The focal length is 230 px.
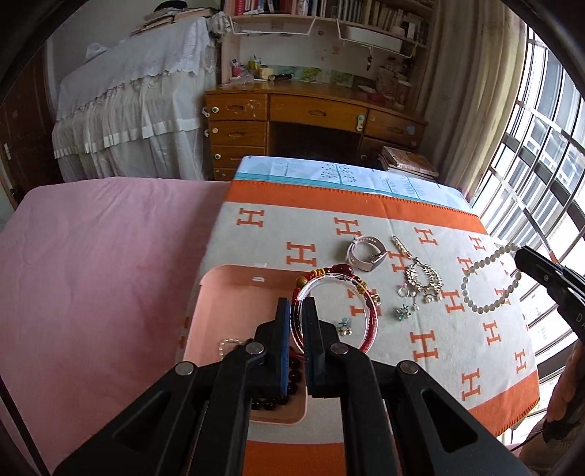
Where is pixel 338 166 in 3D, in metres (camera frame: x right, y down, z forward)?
(0.122, -0.209, 0.544)

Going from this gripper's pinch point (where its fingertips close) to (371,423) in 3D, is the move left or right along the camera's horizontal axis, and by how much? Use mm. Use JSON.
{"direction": "right", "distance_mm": 23}

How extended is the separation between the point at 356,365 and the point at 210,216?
1.856 feet

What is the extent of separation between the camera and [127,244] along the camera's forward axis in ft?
1.596

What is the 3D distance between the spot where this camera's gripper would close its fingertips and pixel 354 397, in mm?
76

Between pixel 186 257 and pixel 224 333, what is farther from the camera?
pixel 186 257

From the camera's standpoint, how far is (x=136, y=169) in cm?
112.3

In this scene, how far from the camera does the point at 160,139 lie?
1.010 m

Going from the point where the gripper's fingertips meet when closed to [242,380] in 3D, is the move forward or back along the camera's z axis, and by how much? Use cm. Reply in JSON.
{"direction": "back", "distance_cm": 6.7}

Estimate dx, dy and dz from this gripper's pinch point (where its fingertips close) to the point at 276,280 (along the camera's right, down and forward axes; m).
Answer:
(-0.018, 0.006, 0.154)

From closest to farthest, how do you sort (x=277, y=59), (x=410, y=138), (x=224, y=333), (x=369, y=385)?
(x=369, y=385)
(x=224, y=333)
(x=410, y=138)
(x=277, y=59)

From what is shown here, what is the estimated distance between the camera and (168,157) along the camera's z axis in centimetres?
110.2

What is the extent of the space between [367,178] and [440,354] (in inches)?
16.85

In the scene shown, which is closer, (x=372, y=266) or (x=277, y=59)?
(x=372, y=266)

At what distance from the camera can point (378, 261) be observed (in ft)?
1.079

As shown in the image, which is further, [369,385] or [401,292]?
[401,292]

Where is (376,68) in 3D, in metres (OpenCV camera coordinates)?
(0.574, -1.218, 1.081)

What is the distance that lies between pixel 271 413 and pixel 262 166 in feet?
1.615

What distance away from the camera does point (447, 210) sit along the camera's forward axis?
473mm

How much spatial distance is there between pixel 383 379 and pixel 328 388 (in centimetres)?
2.0

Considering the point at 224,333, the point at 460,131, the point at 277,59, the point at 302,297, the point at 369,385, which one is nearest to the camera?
the point at 369,385

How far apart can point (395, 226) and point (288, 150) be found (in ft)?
3.789

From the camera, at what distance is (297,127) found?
4.076ft

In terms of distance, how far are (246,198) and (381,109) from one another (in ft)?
3.052

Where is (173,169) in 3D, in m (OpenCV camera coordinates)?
(-0.711, -0.474, 1.163)

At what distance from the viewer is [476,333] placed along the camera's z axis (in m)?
0.265

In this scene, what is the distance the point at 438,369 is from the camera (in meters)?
0.232
